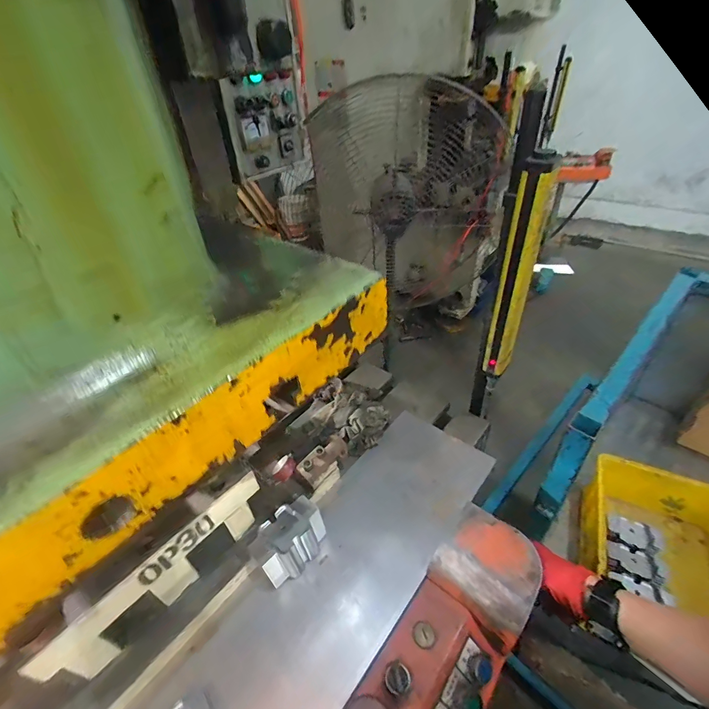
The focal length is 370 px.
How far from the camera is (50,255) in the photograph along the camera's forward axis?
0.235 metres

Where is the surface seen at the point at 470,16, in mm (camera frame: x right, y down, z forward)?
(448, -1305, 1445)

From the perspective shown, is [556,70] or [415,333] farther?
[415,333]

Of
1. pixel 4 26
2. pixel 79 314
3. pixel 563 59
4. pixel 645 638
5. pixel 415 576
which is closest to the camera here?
pixel 4 26

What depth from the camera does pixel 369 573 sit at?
54.2 cm

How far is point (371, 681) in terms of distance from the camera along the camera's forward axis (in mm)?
455

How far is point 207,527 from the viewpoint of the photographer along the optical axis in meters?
0.497

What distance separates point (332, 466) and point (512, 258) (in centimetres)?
42.8

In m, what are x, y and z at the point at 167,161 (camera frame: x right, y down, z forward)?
(-0.148, -0.153, 0.297)

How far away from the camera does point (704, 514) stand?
77.2cm

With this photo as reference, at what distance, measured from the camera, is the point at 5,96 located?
0.652 ft

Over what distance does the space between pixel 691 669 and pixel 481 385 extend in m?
0.459

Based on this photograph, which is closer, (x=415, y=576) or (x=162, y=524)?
(x=162, y=524)

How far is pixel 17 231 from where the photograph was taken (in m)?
0.219

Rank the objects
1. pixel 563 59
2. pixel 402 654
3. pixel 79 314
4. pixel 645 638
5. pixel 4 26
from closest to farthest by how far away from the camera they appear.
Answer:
pixel 4 26 → pixel 79 314 → pixel 645 638 → pixel 402 654 → pixel 563 59

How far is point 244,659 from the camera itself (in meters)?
0.472

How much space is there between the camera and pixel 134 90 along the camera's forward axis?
0.260m

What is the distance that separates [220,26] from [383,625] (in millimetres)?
747

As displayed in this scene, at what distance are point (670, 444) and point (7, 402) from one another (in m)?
1.266

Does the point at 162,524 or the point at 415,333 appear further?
the point at 415,333

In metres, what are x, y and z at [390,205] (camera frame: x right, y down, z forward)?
(0.110, -0.456, 1.141)

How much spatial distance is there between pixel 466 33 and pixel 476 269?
1158mm
